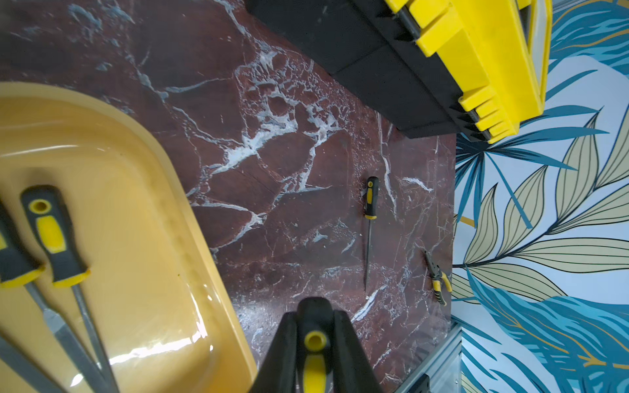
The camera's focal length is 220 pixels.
how far away is the surface at <396, 215> from the camera in this shot
Roughly is fine. Tell me briefly.
Answer:
Close to 41 centimetres.
how far away is the yellow lid at <459, 50> from the camera in this shot
Roughly is fine. Tell me briefly.
Answer:
Close to 19 centimetres.
how far away is the surface at <113, 232> from the camera in this shot
Roughly is fine. Tell me briefly.
Answer:
Close to 16 centimetres.
how far away is the surface at <287, 56> from the camera in this shot
Roughly is fine. Tell me briefly.
Answer:
Close to 25 centimetres.
how far away is the surface at <56, 283> from the camera in this shot
Roughly is fine. Tell me briefly.
Answer:
Close to 14 centimetres.
how far away is the surface at <155, 312> from the camera in this shot
Roughly is fine. Tell me briefly.
Answer:
Close to 18 centimetres.
